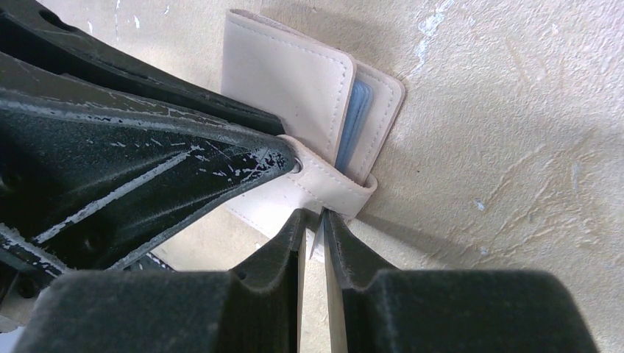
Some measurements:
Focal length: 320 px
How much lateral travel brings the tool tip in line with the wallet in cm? 0.8 centimeters right
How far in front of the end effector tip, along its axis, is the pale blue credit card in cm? 2.2 centimeters
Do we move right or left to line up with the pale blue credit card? Right
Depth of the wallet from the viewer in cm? 11.8 centimeters
